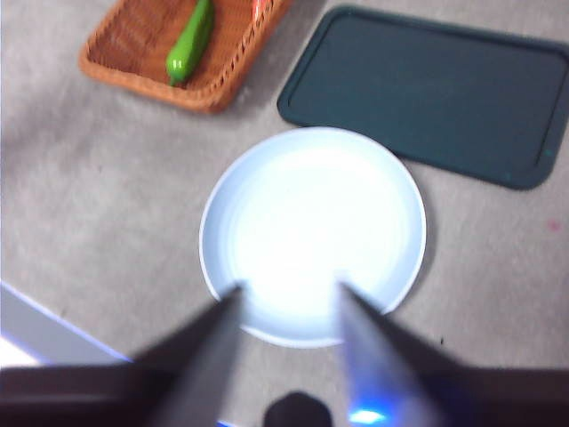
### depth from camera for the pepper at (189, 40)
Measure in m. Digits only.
0.441

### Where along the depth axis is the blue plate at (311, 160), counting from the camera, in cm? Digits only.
40.0

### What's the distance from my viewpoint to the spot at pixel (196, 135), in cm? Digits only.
44.2

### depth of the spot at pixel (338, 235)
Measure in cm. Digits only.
36.3

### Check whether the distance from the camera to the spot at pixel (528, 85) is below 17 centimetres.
no

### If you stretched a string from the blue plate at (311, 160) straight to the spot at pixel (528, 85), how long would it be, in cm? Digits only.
21.4

